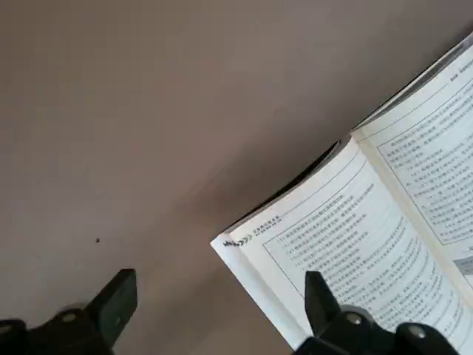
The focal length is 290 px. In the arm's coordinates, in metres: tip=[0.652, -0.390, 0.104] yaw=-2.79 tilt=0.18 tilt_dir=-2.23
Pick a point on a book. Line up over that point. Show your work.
Book: at (377, 217)
Spot straight below the gripper: (213, 233)
Offset right in the image ≈ 0.137 m
Offset up in the image ≈ 0.016 m
Image right, in the arm's axes = (cos(yaw), sin(yaw)) = (cos(-2.79), sin(-2.79)) = (-0.939, -0.344)
Image up, in the arm's axes = (-sin(yaw), cos(yaw)) = (0.344, -0.939)
Move = offset right × image right + offset up × image up = 0.137 × (-0.939, -0.344) + 0.016 × (0.344, -0.939) = (-0.123, -0.062) m
Target = tip + move = (0.652, -0.390) + (-0.123, -0.062) = (0.529, -0.452) m
Distance to move = √((-0.123)² + (-0.062)²) = 0.138 m
Lined up to begin with (within 0.02 m)? 0.138 ≥ 0.02, so no
